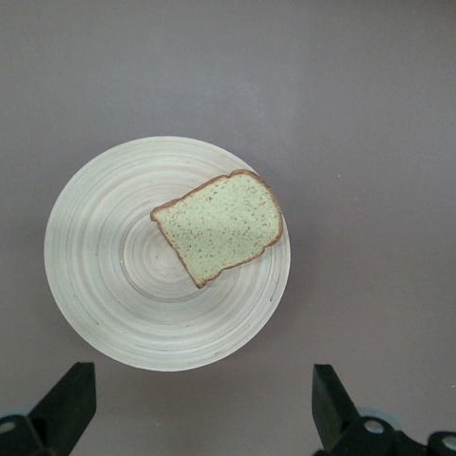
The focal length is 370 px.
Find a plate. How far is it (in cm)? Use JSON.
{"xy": [123, 290], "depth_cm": 48.5}
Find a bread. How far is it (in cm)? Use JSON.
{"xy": [222, 223], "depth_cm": 44.8}
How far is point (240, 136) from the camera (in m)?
0.473
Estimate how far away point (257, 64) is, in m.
0.457
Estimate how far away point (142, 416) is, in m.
0.532
